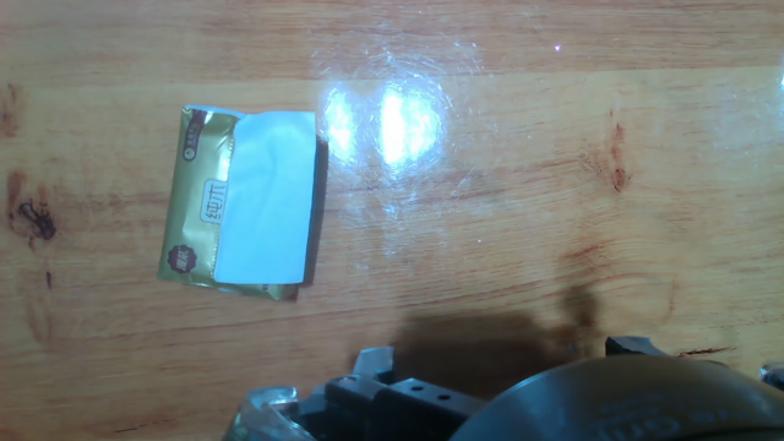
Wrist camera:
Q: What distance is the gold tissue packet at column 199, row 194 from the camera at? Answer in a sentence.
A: The gold tissue packet at column 199, row 194 sits about 367 millimeters away.
